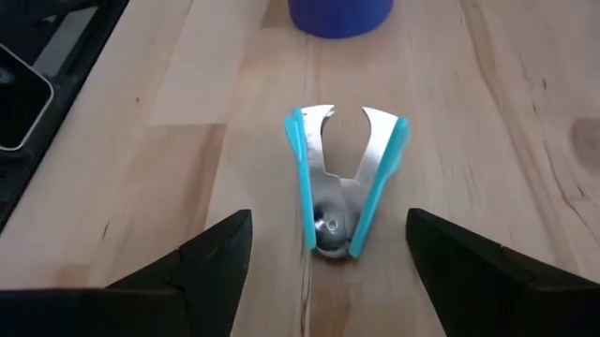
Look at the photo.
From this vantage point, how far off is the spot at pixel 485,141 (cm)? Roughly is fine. 13 cm
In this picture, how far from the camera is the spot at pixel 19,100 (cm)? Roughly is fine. 15 cm
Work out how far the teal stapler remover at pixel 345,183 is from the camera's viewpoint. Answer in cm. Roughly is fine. 11 cm
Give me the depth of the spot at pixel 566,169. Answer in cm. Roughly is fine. 12 cm
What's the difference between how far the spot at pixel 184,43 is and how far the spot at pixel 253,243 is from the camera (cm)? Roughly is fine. 7 cm
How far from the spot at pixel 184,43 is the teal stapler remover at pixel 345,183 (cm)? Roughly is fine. 14 cm
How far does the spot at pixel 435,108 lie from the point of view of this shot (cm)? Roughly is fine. 14 cm
